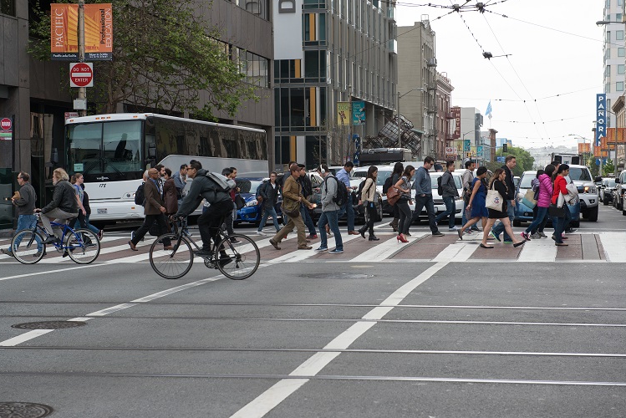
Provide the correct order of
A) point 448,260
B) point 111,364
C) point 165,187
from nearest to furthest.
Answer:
point 111,364, point 448,260, point 165,187

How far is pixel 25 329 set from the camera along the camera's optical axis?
9425 mm

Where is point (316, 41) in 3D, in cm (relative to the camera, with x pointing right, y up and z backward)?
(24, 1186, -6792)

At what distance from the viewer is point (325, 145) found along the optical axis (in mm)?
69117

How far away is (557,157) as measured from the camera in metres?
46.7

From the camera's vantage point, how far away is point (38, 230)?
1703 centimetres

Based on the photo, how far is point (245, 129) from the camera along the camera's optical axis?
122 feet

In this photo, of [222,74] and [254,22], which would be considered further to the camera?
[254,22]

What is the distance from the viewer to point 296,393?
640cm

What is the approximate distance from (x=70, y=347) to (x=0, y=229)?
18.8 metres

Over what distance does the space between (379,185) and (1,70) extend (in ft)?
42.2

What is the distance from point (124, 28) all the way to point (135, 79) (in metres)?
2.22

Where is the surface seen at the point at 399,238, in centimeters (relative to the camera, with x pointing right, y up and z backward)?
(184, -63, -2028)

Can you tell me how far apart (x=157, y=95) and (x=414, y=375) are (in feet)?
101

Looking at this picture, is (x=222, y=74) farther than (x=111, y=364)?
Yes

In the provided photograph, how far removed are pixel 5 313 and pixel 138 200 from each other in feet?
35.5

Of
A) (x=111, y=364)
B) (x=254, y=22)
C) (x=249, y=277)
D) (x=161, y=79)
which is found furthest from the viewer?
(x=254, y=22)

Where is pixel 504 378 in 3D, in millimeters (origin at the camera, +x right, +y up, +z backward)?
(1361, -1204, -6826)

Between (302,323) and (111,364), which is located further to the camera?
(302,323)

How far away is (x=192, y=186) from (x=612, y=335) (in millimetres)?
7027

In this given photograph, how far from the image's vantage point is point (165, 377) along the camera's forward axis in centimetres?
701

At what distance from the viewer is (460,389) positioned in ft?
21.2

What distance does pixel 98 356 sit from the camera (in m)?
7.92
